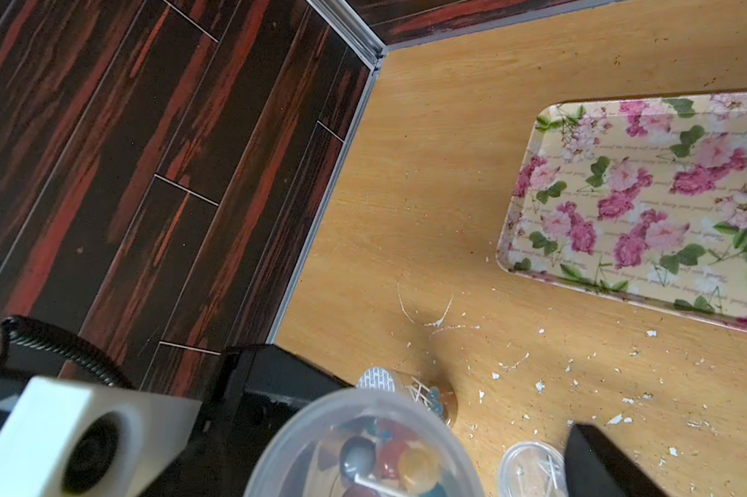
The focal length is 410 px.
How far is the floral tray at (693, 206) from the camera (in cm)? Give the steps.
Physical size ≈ 21.1 cm
Opposite edges: (672, 310), (716, 93)
Size in the image = √((716 − 672)² + (310 − 93)²) = 221 px
Distance from the camera = focal length × physical size / size in the image = 410 × 21.1 / 221 = 39.1 cm
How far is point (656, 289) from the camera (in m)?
0.392
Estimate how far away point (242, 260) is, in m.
0.756
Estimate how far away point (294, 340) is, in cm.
69.7
